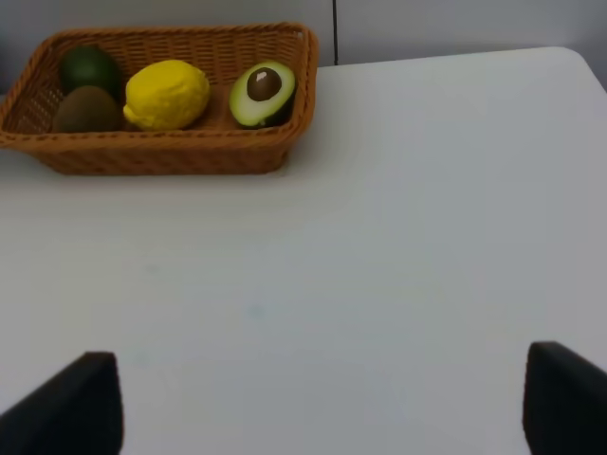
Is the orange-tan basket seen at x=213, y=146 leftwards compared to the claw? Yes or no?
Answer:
yes
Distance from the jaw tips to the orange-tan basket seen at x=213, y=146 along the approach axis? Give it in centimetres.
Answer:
36.8 centimetres
